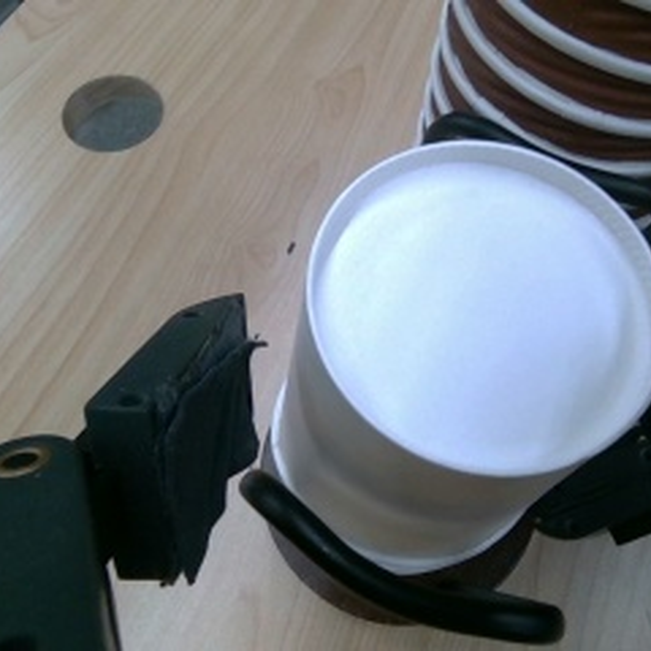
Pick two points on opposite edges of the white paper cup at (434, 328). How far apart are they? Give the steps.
True size ~ 5.7 cm
Edges: (327, 221), (574, 468)
Apparent size = sqrt((574 - 327)**2 + (468 - 221)**2) = 349 px
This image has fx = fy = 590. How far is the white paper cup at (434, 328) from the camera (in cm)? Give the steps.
Distance = focal length * true size / apparent size = 590 * 5.7 / 349 = 9.6 cm
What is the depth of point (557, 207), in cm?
11.0
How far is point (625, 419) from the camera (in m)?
0.096
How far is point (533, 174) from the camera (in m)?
0.111
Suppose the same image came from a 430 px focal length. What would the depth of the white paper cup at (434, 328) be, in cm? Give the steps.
Distance = focal length * true size / apparent size = 430 * 5.7 / 349 = 7.0 cm
